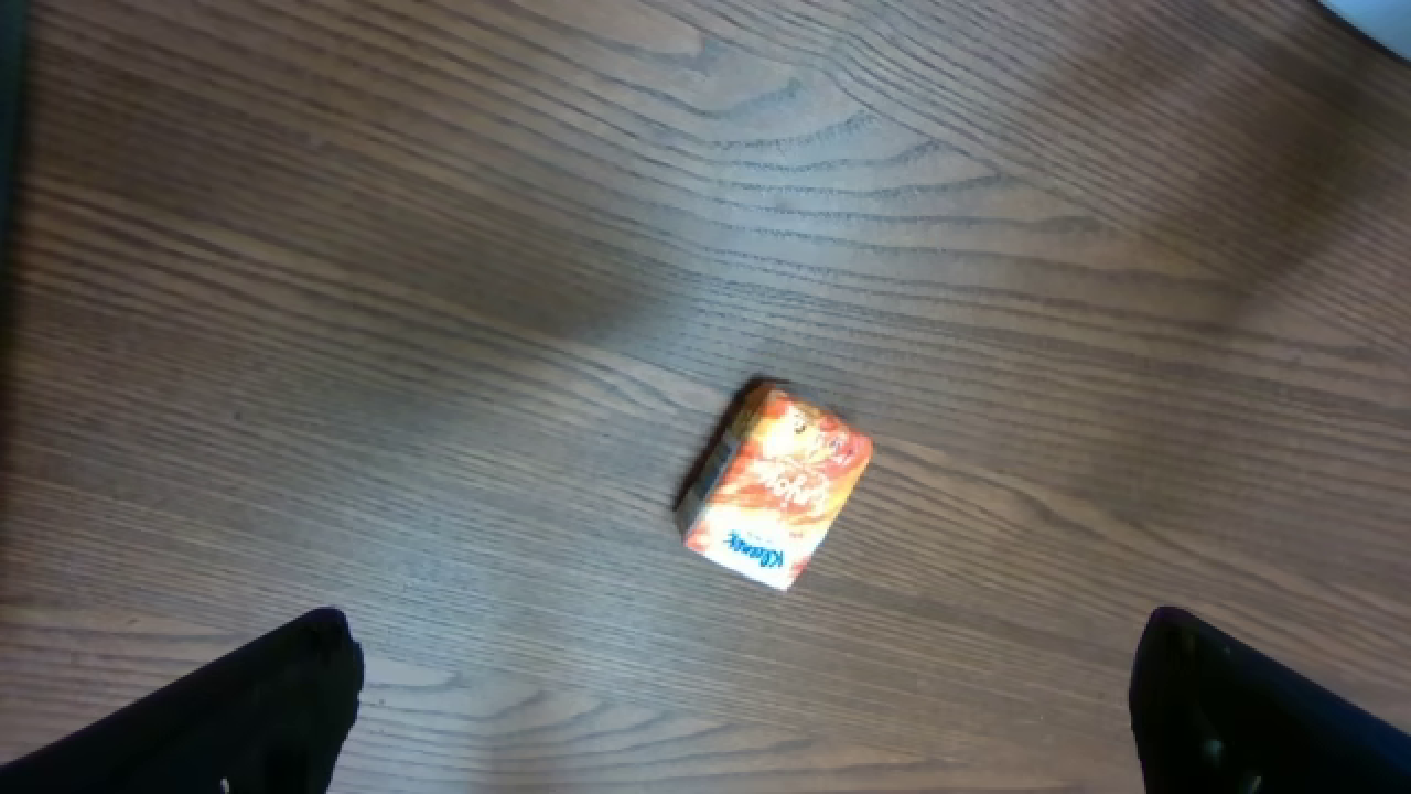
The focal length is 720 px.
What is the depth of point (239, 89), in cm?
23.5
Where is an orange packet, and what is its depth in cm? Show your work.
Location: (772, 488)
Opposite edges: (724, 566), (820, 408)
Apparent size = √((820 - 724)² + (566 - 408)²) = 185 px
Physical size ≈ 7.6 cm
Depth = focal length × physical size / apparent size = 720 × 7.6 / 185 = 29.6 cm
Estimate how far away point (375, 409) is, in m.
0.28
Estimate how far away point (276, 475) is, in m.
0.28
